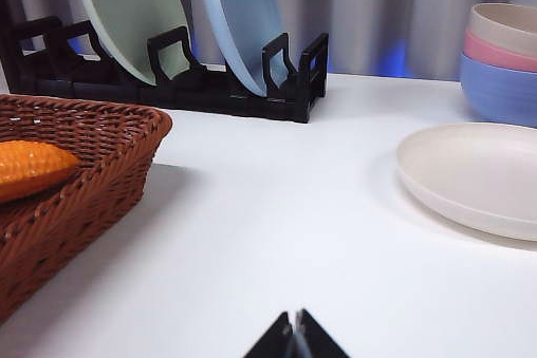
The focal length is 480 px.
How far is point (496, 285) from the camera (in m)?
0.320
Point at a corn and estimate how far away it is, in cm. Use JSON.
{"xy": [6, 170], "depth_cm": 34.1}
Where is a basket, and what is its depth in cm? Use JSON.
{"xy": [66, 206], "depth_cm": 27.2}
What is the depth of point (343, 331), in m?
0.282
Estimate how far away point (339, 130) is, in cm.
56.2
